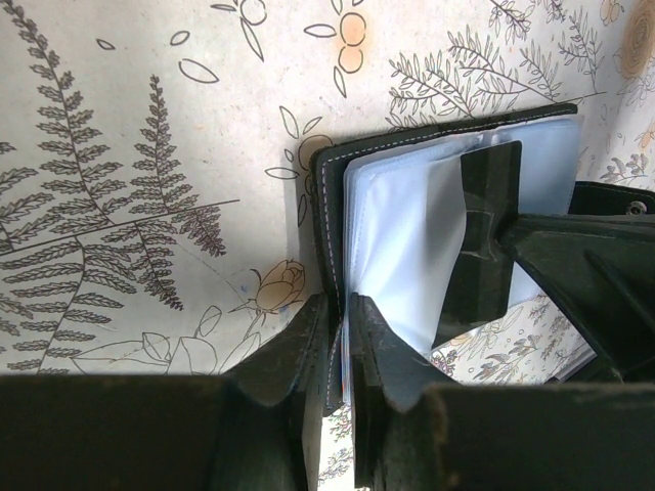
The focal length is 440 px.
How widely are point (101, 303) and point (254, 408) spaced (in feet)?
0.286

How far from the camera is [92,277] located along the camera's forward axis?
0.359ft

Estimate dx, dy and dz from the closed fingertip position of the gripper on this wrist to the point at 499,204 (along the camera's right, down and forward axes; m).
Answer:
(0.069, -0.038, 0.035)

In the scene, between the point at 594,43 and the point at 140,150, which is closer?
the point at 140,150

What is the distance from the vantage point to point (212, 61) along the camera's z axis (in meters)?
0.108

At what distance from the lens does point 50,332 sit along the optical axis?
10.8 cm

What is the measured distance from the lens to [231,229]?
0.127 metres

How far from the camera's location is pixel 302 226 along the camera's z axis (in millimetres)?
141

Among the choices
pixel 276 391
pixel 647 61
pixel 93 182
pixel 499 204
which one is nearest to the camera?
pixel 276 391

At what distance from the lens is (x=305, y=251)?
14.5 centimetres

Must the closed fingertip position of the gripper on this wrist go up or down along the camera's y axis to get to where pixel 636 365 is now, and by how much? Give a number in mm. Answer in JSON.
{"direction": "down", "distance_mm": 30}

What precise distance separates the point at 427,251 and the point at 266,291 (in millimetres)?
65

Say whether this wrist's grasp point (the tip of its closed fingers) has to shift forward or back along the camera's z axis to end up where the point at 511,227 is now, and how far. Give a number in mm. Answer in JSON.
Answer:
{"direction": "forward", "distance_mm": 39}

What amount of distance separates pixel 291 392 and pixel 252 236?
7.1 centimetres

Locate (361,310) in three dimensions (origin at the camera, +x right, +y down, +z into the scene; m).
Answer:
(0.010, 0.018, 0.122)

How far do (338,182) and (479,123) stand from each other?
74 mm

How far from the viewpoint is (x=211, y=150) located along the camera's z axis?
4.56 inches

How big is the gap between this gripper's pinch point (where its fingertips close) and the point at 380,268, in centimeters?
2.0

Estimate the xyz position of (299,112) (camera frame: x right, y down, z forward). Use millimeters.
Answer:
(-8, -38, 127)

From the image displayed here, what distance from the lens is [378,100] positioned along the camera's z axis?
141mm

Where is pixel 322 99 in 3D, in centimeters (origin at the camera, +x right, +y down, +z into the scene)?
(-0.1, -4.3, 13.0)

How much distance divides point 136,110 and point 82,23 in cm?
1.9

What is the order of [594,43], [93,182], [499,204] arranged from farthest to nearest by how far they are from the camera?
[594,43], [499,204], [93,182]

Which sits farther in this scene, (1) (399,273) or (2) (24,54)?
(1) (399,273)

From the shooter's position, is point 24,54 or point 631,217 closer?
point 24,54

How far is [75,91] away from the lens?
0.311 feet

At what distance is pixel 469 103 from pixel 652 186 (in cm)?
24.0
